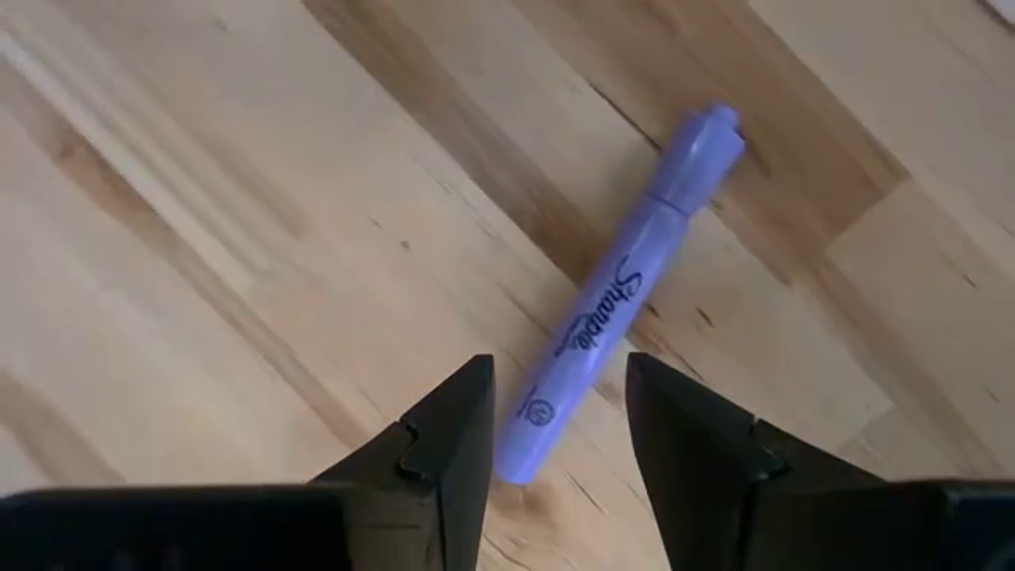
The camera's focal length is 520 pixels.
In the real world, the longest dimension of the purple marker at pixel [617, 302] is about 12 cm.
The camera is separated from the purple marker at pixel [617, 302] by 14 cm.
